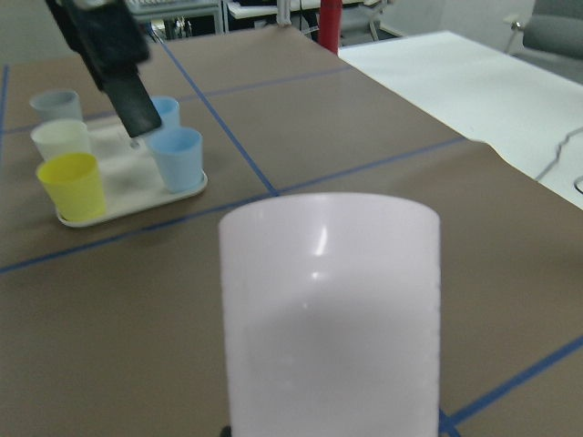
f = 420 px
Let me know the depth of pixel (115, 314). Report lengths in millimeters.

It's about 487 mm away.

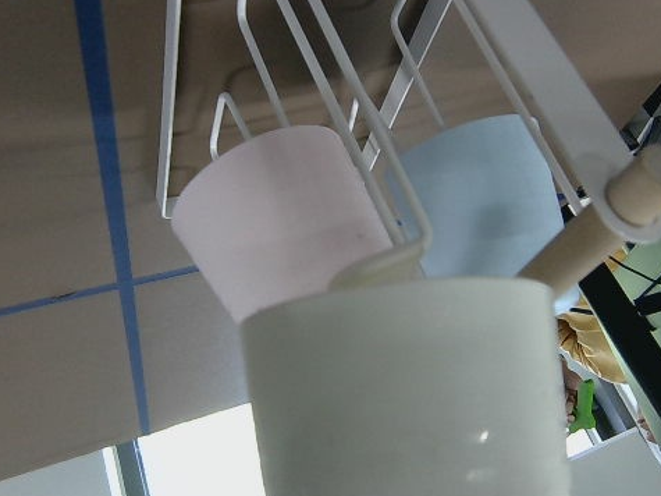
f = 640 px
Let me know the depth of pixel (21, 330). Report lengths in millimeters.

It's about 461 mm away.

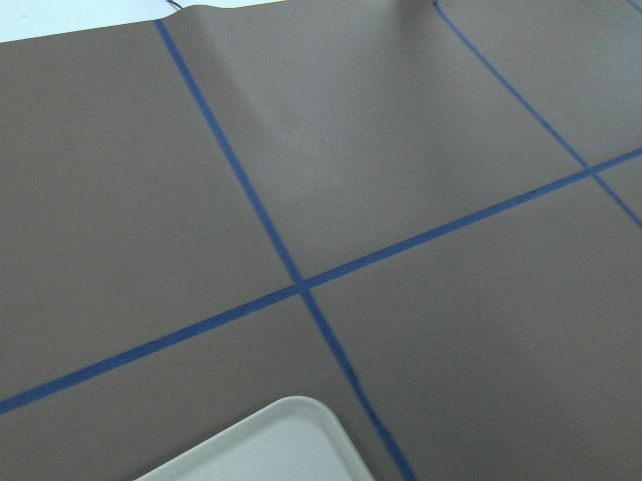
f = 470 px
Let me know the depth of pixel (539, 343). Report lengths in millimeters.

It's about 435 mm away.

